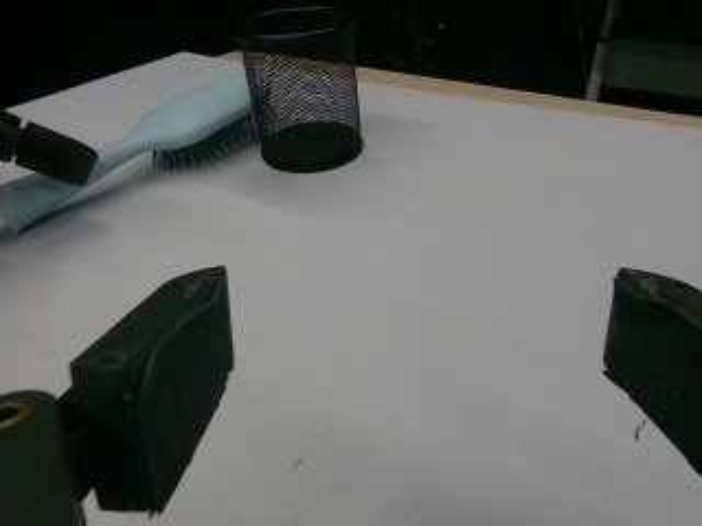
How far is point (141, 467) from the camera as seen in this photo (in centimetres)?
6.5

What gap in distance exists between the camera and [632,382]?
0.085m

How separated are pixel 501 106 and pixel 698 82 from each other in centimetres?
131.7

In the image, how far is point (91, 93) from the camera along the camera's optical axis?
55.1cm

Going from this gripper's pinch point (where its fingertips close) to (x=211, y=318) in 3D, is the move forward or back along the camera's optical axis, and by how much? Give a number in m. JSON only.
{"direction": "back", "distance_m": 0.030}

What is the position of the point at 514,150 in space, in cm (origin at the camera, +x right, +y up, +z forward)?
(12.8, 8.8, 36.5)

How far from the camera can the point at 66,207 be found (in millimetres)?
352

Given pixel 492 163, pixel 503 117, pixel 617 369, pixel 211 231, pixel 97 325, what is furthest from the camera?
pixel 503 117

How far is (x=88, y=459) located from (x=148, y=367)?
0.54 inches

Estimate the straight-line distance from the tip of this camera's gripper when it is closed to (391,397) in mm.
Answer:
102

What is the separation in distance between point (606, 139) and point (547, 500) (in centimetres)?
30.5

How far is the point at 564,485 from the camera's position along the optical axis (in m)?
0.165

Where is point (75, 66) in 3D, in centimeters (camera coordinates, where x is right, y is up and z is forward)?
(-66.7, 47.8, 118.8)

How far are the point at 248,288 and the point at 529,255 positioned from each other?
6.22 inches

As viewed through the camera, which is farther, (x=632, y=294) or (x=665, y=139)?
(x=665, y=139)

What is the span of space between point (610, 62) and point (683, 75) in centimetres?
20.8

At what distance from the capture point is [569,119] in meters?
0.398

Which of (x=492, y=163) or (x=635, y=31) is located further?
(x=635, y=31)

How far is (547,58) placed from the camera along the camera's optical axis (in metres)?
1.637

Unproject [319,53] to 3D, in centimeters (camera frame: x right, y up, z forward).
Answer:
(-2.0, 13.6, 31.1)

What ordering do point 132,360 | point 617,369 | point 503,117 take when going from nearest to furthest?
point 132,360, point 617,369, point 503,117

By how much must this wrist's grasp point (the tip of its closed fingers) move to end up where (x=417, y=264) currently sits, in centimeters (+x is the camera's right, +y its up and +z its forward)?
(2.3, 0.6, 15.6)

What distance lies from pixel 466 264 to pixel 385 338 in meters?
0.070

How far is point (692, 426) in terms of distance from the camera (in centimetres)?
7.3

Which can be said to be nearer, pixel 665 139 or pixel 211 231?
pixel 211 231

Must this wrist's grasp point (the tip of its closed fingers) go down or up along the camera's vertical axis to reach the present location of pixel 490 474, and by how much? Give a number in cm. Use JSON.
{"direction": "down", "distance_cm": 7.1}

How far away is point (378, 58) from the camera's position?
1652mm
